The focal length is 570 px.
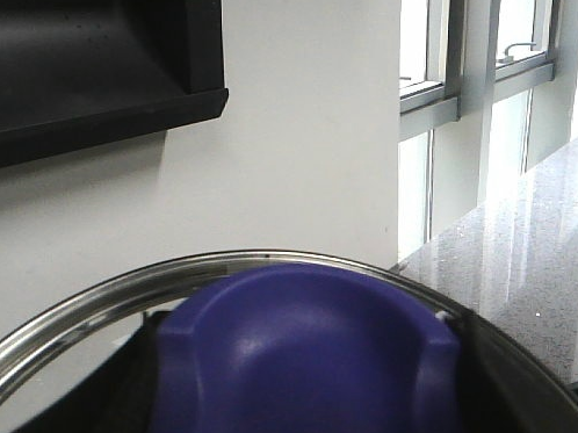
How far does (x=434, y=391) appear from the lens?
0.329 ft

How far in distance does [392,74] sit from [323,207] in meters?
0.199

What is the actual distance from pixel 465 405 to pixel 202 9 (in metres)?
0.360

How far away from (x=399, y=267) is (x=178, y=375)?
74.8cm

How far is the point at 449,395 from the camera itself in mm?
100

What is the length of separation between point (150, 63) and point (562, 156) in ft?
3.646

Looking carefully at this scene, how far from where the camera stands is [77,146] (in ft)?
1.173

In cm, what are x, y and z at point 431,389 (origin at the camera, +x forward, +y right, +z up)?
(10.1, 2.5, -3.0)

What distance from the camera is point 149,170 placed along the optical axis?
0.478 metres

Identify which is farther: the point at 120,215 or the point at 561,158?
the point at 561,158

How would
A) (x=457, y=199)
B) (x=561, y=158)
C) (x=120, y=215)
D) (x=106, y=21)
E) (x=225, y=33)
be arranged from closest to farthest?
(x=106, y=21) < (x=120, y=215) < (x=225, y=33) < (x=561, y=158) < (x=457, y=199)

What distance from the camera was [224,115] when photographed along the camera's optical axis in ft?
1.727

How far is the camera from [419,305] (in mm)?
114

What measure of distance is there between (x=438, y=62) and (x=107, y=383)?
62.09 inches

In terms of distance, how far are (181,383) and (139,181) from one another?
394mm

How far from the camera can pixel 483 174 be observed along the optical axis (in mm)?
1629

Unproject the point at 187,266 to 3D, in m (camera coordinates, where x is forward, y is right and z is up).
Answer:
(0.183, -0.032, -0.016)

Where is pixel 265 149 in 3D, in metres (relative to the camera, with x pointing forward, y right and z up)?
(0.578, -0.024, 0.068)

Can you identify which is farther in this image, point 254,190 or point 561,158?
point 561,158

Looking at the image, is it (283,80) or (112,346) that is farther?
(283,80)

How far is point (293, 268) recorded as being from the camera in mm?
120

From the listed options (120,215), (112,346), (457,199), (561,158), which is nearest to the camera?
(112,346)

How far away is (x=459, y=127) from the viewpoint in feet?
5.274
